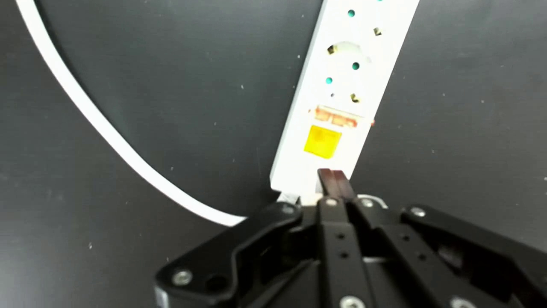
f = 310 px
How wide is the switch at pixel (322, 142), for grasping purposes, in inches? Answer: My estimate is 0.8 inches.
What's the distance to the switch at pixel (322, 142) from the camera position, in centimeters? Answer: Looks like 20.0 centimeters.
